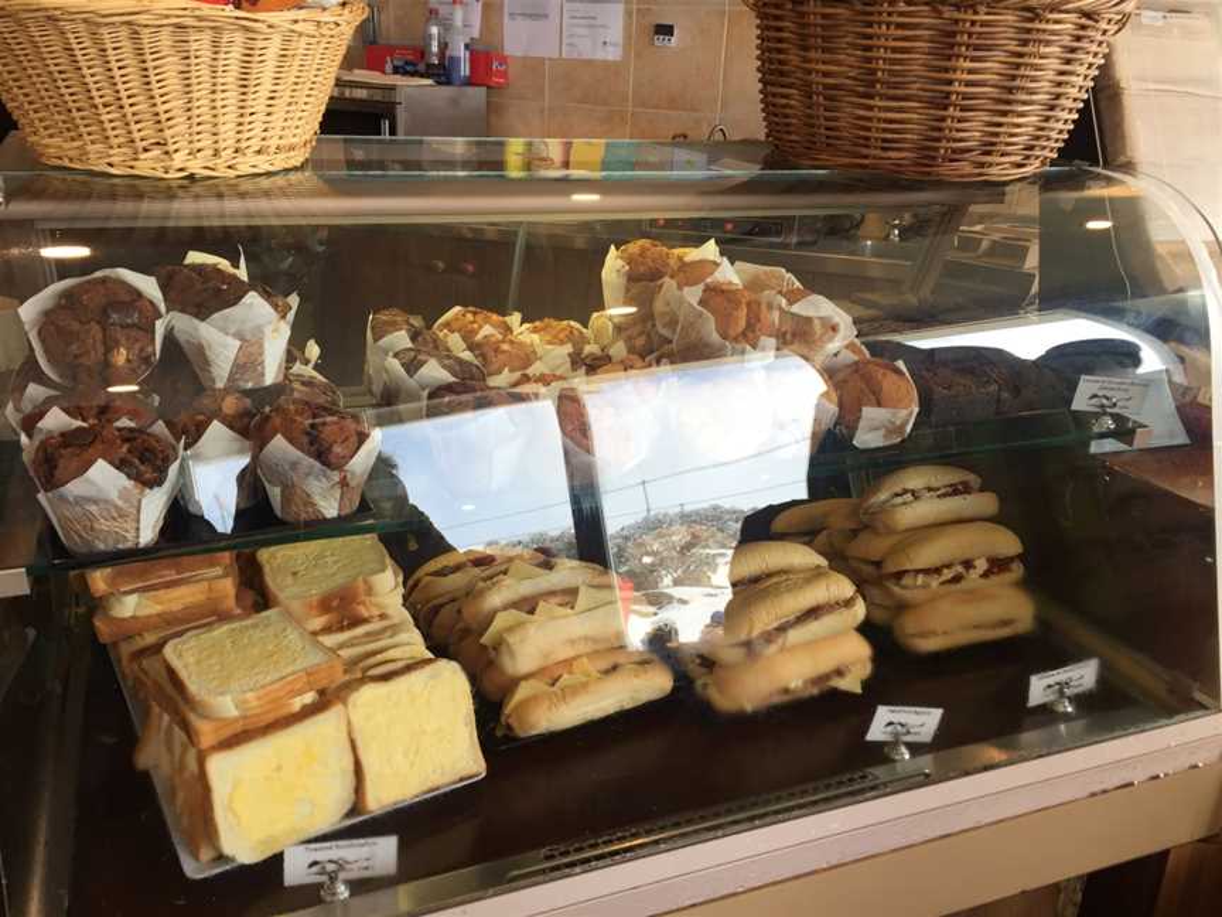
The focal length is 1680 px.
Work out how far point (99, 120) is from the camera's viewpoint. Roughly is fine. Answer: 1.0 metres
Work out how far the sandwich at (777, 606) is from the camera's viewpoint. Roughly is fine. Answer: 1.4 metres
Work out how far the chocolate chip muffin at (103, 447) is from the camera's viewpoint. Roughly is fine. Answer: 1.0 metres
